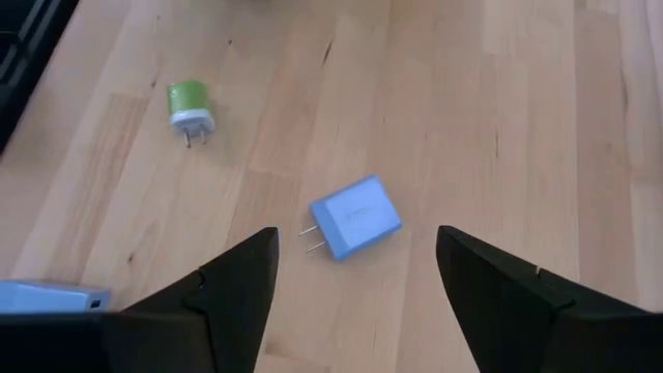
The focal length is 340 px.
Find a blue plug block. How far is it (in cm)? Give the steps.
Position in the image: (355, 216)
Edges: (322, 232), (388, 200)
Size in pixels = √((388 − 322)² + (232 − 200)²) = 73 px
True size ≈ 5.3 cm
Depth = focal length × true size ÷ size in pixels = 340 × 5.3 ÷ 73 = 24.7 cm
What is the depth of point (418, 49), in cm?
31.4
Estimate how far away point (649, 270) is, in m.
0.273
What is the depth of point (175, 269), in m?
0.244
